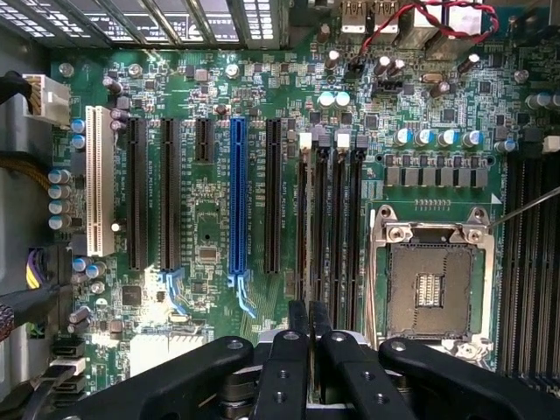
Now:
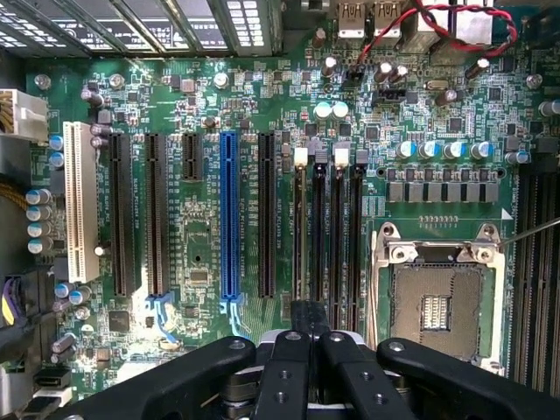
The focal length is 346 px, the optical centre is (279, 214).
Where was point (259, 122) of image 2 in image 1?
[267, 110]
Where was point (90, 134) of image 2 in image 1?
[110, 118]
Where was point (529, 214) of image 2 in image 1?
[517, 198]
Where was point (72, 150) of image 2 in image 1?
[93, 133]
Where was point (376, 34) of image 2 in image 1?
[376, 29]
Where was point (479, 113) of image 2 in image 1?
[471, 104]
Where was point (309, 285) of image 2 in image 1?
[311, 263]
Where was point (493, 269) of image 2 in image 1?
[483, 250]
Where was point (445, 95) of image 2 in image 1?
[439, 87]
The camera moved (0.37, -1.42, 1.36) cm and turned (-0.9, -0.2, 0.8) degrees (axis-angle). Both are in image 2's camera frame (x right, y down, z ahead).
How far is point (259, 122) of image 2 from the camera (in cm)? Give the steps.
In image 1: (267, 110)
Lens distortion: small
Without the rotation = (267, 110) rotated by (0.9, 0.2, -0.8) degrees = (267, 104)
Disparity in y = 104 - 122 = -18 px
Pixels from centre = 104 - 214 = -110 px
Depth = (focal length × move down - pixels from centre × move ahead) / disparity = (346 × (-1.42) - (-110) × 1.36) / (-18) = (-491.32 - (-149.6)) / (-18) = -341.72 / (-18) = 19.0 cm
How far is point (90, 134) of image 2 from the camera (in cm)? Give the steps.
In image 1: (110, 118)
Lens distortion: small
Without the rotation = (110, 118) rotated by (0.9, 0.2, -0.8) degrees = (109, 115)
Disparity in x = 109 - 90 = 19 px
Pixels from centre = 109 - 279 = -170 px
Depth = (focal length × move right - pixels from centre × move ahead) / disparity = (346 × 0.37 - (-170) × 1.36) / 19 = (128.02 - (-231.2)) / 19 = 359.22 / 19 = 18.9 cm
